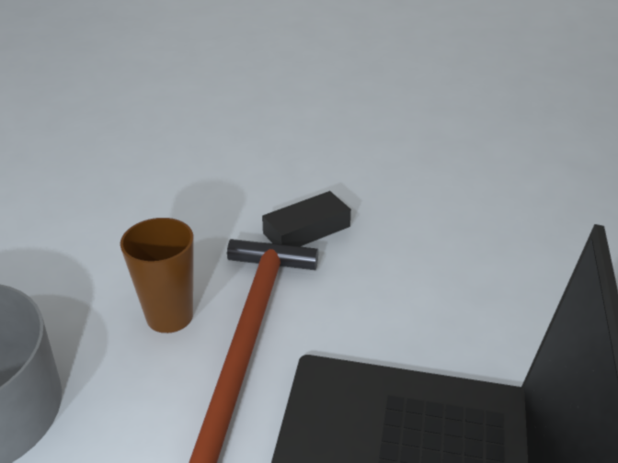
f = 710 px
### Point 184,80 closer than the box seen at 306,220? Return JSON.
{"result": false}

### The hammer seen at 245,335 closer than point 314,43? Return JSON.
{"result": true}

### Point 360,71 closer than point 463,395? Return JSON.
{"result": false}

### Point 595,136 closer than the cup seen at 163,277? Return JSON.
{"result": false}

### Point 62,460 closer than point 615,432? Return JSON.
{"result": false}

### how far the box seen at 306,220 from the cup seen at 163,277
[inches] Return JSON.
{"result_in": 9.3}

